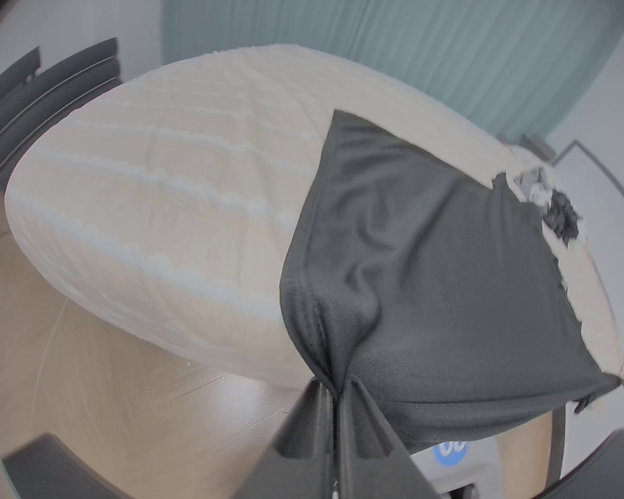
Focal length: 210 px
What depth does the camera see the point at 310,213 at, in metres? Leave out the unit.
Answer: 0.186
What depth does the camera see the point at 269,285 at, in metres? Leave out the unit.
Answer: 0.146
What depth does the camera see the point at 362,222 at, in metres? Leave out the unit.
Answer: 0.194
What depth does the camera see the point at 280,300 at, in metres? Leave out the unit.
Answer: 0.131
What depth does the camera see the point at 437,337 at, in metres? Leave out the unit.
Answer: 0.140
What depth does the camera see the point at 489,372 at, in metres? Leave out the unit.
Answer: 0.130
